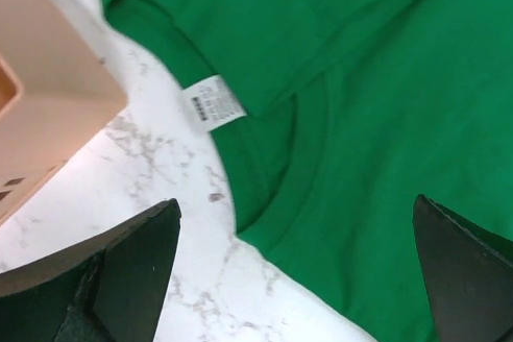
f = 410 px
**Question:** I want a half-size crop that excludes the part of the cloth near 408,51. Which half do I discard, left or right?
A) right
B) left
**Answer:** A

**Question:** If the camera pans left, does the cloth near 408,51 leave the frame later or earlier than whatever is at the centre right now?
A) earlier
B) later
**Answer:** A

